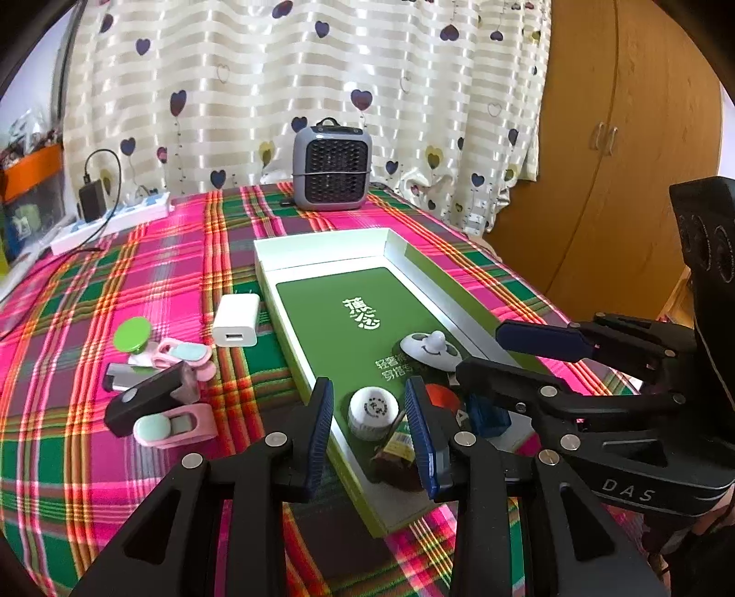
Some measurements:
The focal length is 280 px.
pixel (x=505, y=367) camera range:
11 cm
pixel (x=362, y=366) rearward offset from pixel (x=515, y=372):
8 cm
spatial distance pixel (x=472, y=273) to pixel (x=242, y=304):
25 cm
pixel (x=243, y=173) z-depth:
59 cm
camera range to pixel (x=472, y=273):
32 cm
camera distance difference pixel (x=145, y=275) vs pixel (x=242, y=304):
4 cm
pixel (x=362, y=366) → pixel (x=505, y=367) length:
10 cm
